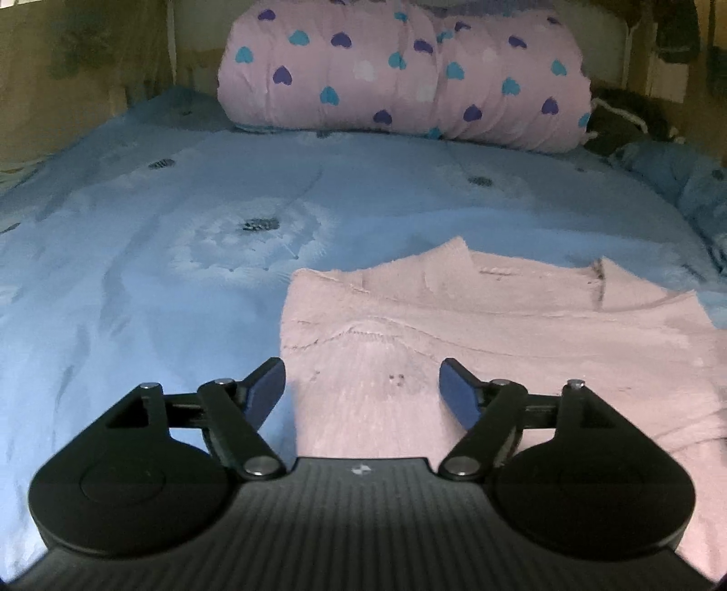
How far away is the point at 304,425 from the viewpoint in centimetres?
15.3

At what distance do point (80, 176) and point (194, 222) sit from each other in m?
0.489

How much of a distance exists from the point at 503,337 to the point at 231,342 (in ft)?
0.611

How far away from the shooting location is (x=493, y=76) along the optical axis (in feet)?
1.863

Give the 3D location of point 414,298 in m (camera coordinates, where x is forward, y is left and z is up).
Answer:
(0.260, -0.039, -0.009)

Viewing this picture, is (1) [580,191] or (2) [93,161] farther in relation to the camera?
(2) [93,161]

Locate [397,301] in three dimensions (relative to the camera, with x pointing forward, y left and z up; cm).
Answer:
(23.3, -2.3, -1.0)

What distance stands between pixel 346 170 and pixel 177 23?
1258 mm

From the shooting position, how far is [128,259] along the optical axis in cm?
30.3

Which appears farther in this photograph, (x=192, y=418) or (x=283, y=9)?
(x=283, y=9)

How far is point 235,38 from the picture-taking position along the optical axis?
0.559 meters

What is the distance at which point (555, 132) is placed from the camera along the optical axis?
0.630 meters

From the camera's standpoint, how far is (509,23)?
0.559 metres

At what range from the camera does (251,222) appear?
14.39 inches

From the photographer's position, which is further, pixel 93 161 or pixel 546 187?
pixel 93 161

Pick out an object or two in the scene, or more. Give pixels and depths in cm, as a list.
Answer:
- pale pink knitted garment (455,328): 20.4 cm
- light blue dandelion-print bedsheet (136,273): 28.6 cm

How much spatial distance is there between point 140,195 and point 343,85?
0.443 metres

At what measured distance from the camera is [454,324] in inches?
8.16
